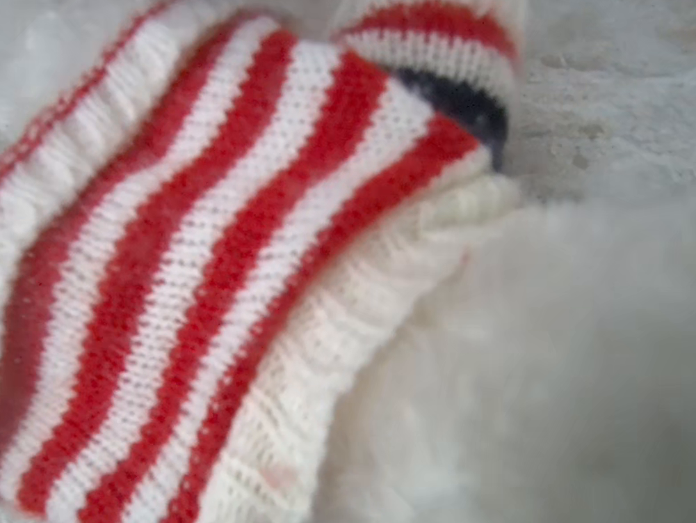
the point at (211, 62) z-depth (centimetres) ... 9.0
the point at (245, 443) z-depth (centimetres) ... 7.5
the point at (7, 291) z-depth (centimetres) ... 7.3
